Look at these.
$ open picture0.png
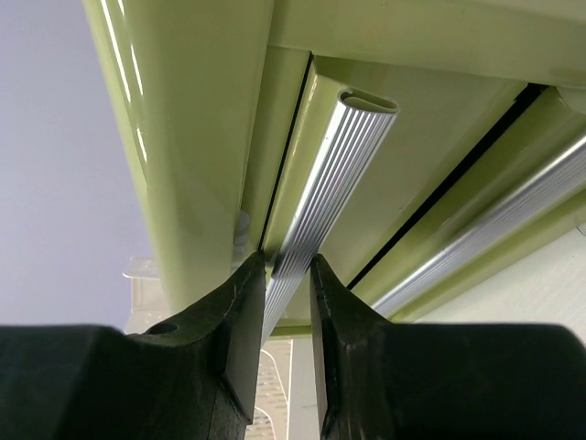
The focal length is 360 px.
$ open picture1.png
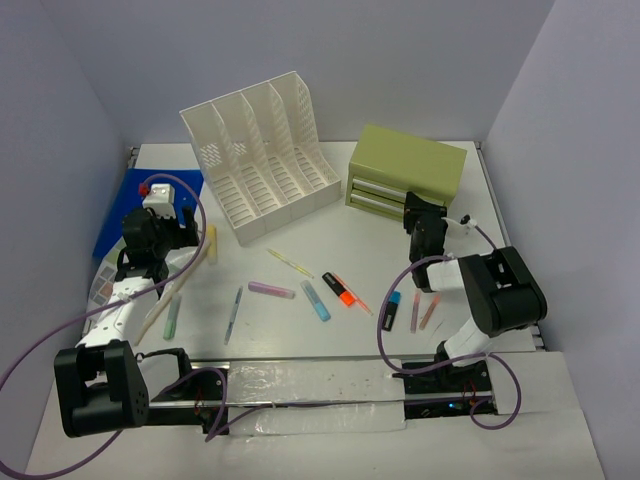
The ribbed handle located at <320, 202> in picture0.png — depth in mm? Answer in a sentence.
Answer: I'd say 101 mm.
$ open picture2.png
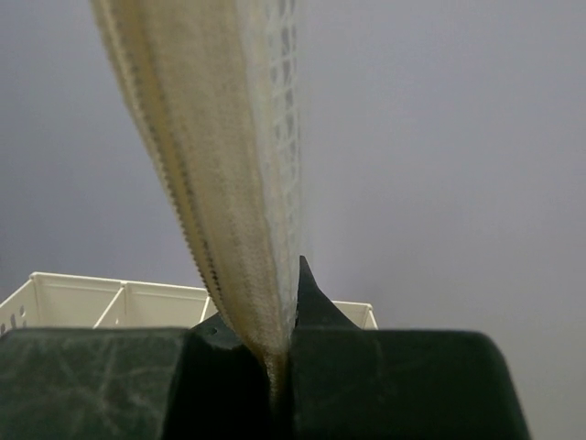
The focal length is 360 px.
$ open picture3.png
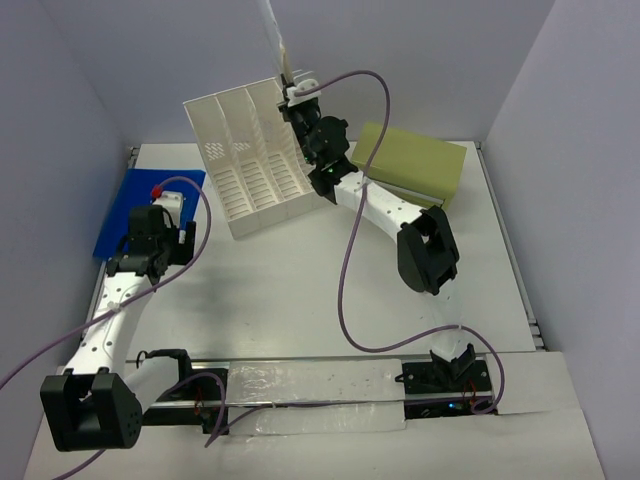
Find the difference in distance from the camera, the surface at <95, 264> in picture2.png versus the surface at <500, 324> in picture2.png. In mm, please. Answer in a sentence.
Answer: Depth difference is 162 mm.
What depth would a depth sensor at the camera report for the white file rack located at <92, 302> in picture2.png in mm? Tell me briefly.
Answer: Maybe 328 mm.
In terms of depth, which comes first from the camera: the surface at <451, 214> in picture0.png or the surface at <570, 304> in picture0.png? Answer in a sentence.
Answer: The surface at <451, 214> in picture0.png is in front.
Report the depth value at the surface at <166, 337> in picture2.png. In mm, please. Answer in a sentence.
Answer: I'd say 34 mm.
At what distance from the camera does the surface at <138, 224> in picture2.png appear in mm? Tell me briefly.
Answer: Roughly 442 mm from the viewpoint.
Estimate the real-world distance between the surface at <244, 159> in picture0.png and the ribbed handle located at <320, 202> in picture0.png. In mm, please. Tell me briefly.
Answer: Just about 24 mm.
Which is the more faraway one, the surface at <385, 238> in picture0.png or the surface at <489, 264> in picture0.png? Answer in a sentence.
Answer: The farther one is the surface at <489, 264> in picture0.png.
